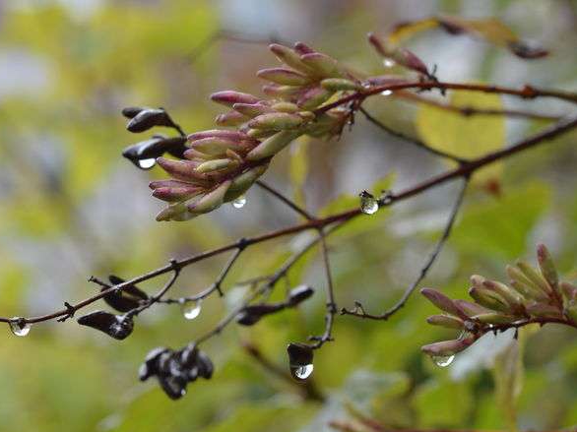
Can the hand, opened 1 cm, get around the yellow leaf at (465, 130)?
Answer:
no
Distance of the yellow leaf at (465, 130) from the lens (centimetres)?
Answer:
Somewhere near 34.8 cm.
